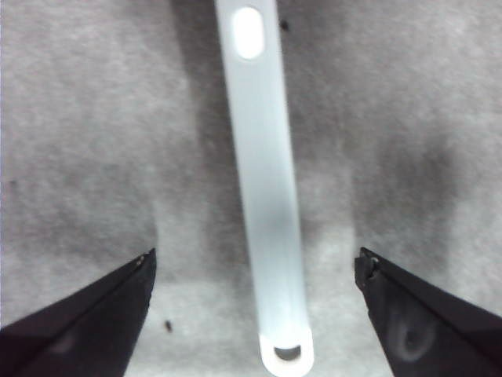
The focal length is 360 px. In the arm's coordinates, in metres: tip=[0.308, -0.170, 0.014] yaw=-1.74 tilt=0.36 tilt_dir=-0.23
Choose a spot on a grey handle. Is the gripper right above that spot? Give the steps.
Grey handle: pixel (267, 196)
Where the gripper would land: (256, 261)
Error right in the picture: about 0.004 m
Error up in the picture: about 0.024 m
Picture right, in the arm's axes = (cos(yaw), sin(yaw)) = (cos(-1.74), sin(-1.74)) = (-0.168, -0.986)
Picture up, in the arm's axes = (-sin(yaw), cos(yaw)) = (0.986, -0.168)
Move = error right * picture right + error up * picture up = 0.004 * (-0.168, -0.986) + 0.024 * (0.986, -0.168) = (0.023, -0.008) m
New position = tip + move = (0.308, -0.170) + (0.023, -0.008) = (0.331, -0.178) m
Length of the move = sqrt(0.023^2 + (-0.008)^2) = 0.024 m
Lined up (within 0.02 m)? 0.024 >= 0.02, so no
